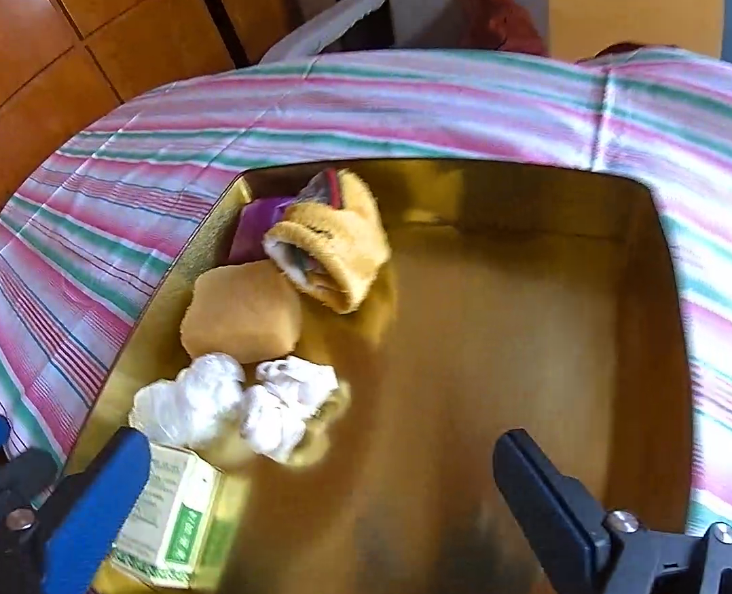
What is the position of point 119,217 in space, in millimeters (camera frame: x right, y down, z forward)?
(-267, -90, 394)

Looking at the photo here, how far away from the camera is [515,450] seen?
10.0 centimetres

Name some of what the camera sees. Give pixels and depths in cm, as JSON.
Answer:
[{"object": "crumpled white plastic bag", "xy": [189, 404], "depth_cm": 19.0}, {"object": "shiny gold tray", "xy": [630, 377], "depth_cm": 18.2}]

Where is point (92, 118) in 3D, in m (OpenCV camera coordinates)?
(-0.621, -0.425, 0.750)

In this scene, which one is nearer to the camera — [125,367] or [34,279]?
[125,367]

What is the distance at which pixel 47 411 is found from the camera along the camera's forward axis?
0.255 metres

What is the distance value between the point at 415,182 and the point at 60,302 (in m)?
0.352

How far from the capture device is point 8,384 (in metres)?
0.280

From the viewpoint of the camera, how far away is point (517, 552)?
15.1 centimetres

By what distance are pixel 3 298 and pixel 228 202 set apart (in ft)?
1.236

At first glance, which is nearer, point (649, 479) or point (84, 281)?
point (649, 479)

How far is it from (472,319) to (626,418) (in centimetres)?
10.1

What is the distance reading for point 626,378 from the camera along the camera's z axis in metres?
0.183

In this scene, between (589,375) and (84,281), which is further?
(84,281)

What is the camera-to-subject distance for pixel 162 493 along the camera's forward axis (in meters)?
0.165

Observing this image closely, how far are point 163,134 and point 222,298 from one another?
41.1 centimetres

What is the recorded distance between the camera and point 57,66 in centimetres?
62.0

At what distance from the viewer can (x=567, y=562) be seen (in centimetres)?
6.8
